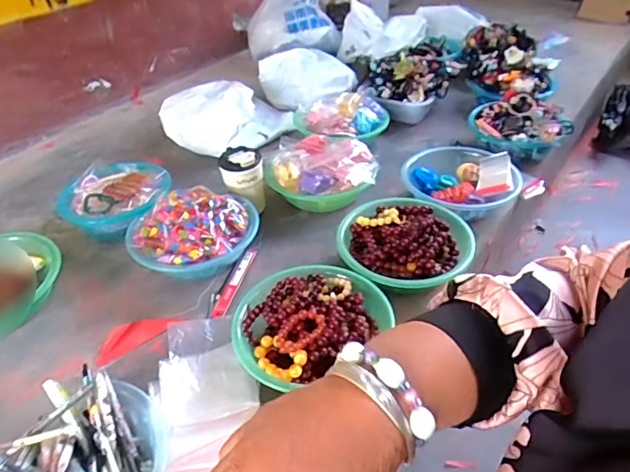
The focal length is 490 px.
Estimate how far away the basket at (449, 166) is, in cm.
104.8
